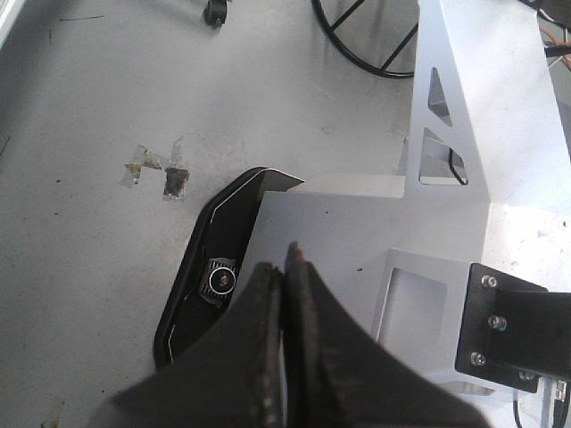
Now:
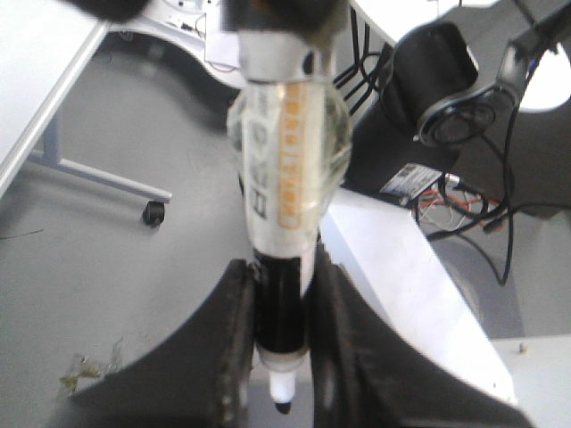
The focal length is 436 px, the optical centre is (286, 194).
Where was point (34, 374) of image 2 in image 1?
[102, 155]
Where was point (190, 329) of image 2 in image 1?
on the gripper
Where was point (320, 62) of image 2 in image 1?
moved
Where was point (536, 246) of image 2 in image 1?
out of view
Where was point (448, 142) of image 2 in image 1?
out of view
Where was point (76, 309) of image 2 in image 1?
[138, 102]
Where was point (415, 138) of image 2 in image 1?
out of view
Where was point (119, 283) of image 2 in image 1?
[179, 83]
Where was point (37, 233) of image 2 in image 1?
[97, 18]
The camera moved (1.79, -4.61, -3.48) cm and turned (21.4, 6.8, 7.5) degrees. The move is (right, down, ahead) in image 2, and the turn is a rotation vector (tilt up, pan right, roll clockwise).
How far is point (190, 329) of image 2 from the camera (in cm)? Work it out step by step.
Match in image 1: it moves with the camera, so can't triangulate
Estimated depth ≈ 8.3 cm
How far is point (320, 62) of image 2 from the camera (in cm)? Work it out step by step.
Match in image 1: it moved, so can't triangulate
Estimated depth ≈ 8.0 cm
